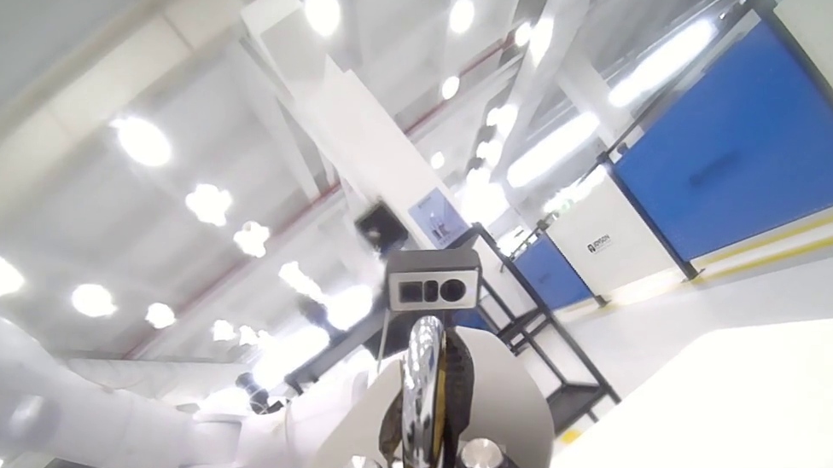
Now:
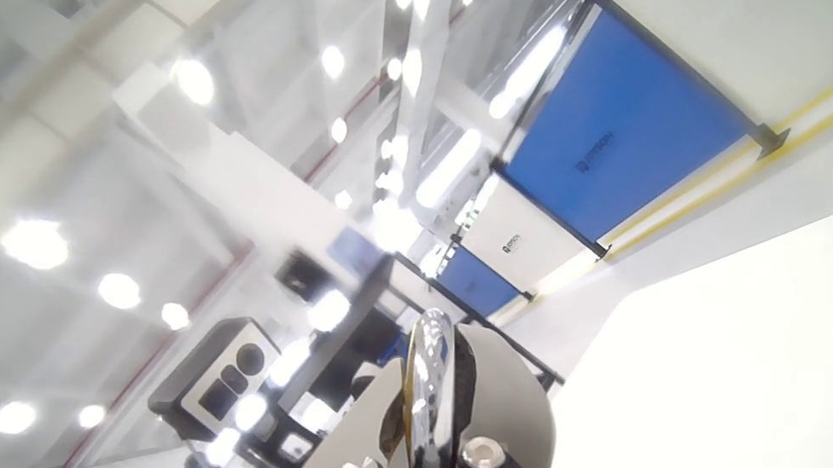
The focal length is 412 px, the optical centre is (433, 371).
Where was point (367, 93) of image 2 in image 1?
[488, 54]
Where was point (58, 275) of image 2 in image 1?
[157, 175]
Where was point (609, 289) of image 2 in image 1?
[690, 315]
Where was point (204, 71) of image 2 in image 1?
[334, 2]
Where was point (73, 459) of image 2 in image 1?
[135, 351]
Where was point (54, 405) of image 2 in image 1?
[129, 296]
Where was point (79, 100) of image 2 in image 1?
[211, 10]
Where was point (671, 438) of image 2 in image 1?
out of view
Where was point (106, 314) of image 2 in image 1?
[191, 222]
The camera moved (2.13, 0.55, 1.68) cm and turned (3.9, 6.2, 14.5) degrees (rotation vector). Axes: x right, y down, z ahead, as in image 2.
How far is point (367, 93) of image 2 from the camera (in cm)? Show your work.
In image 1: (488, 54)
Lens distortion: too large to triangulate
Estimated depth ≈ 487.6 cm
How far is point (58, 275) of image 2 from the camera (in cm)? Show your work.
In image 1: (157, 175)
Lens distortion: too large to triangulate
Estimated depth ≈ 348.1 cm
